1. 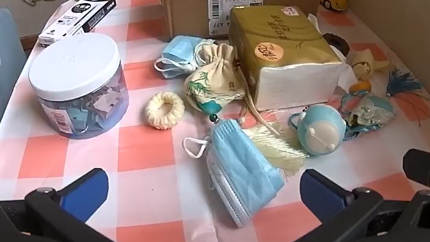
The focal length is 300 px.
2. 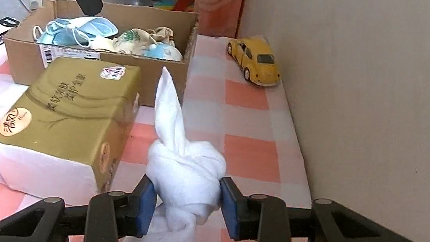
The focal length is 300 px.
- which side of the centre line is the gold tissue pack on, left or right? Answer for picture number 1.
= right
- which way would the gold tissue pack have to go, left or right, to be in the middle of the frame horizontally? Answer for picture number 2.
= right
